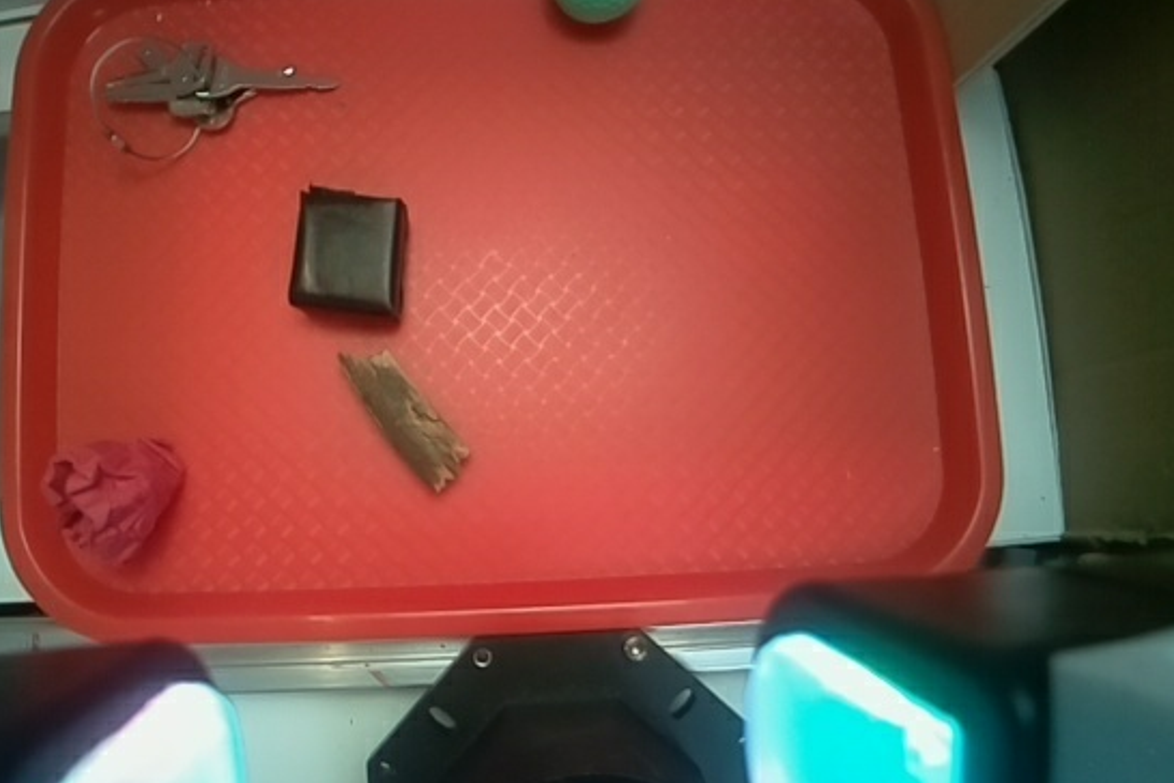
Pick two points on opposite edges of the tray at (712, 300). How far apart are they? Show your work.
Real size ≈ 40.8 cm
Edges: (5, 300), (976, 259)
Size in the image = √((976 − 5)² + (300 − 259)²) = 972 px
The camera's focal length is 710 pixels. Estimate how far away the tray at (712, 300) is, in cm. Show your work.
Distance = focal length × real size / size in the image = 710 × 40.8 / 972 = 29.8 cm
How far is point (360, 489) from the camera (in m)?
0.290
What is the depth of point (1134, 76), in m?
0.242
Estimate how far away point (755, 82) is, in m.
0.309
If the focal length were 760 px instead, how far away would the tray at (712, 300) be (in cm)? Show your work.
Distance = focal length × real size / size in the image = 760 × 40.8 / 972 = 31.9 cm
